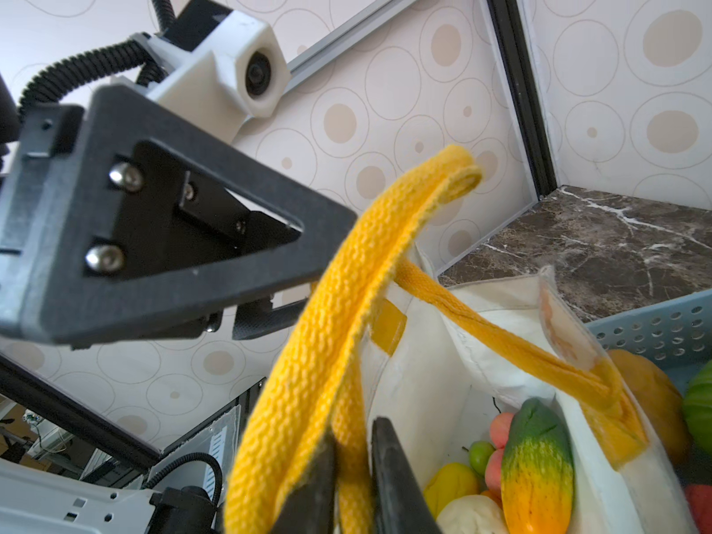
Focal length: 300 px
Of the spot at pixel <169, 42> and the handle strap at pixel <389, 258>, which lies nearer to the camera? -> The handle strap at pixel <389, 258>
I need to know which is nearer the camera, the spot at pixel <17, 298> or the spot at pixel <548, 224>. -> The spot at pixel <17, 298>
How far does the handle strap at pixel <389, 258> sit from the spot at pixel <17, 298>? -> 8.9 centimetres
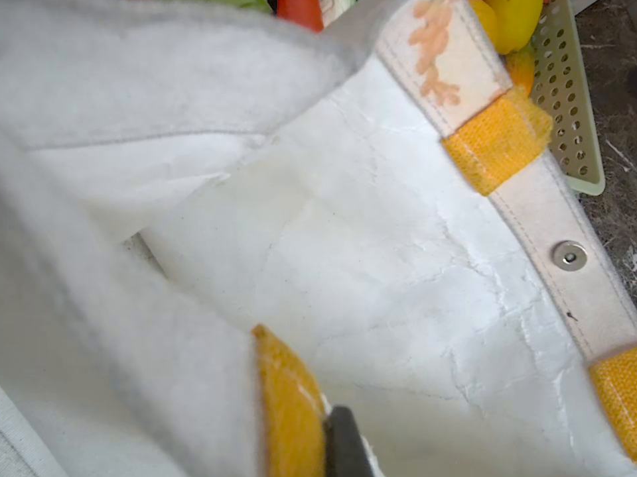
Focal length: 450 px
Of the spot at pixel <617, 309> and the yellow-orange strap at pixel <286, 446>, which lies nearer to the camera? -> The yellow-orange strap at pixel <286, 446>
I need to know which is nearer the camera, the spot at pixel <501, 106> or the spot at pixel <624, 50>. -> The spot at pixel <501, 106>
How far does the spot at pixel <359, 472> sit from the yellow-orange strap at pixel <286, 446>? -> 1.2 centimetres
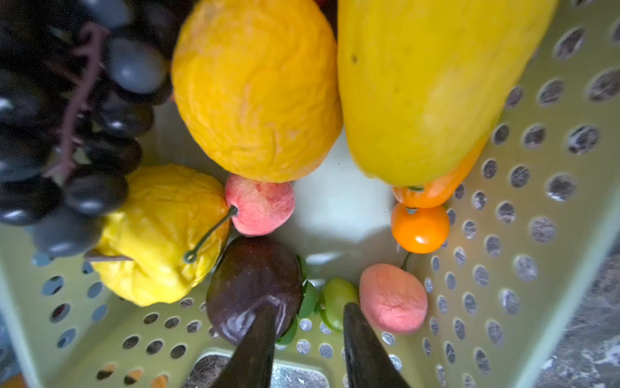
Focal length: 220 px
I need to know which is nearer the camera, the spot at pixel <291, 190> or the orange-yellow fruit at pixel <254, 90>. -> The orange-yellow fruit at pixel <254, 90>
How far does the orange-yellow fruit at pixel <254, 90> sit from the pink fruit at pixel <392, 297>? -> 12.4 centimetres
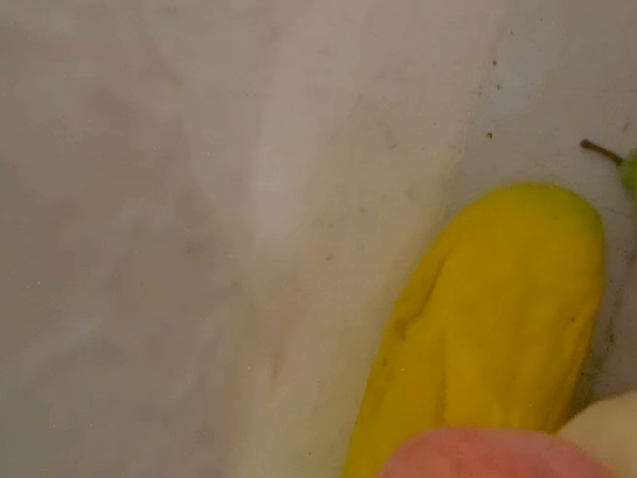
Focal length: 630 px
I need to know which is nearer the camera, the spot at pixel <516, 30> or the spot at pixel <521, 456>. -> The spot at pixel <521, 456>
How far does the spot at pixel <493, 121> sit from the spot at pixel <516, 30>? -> 2.5 centimetres
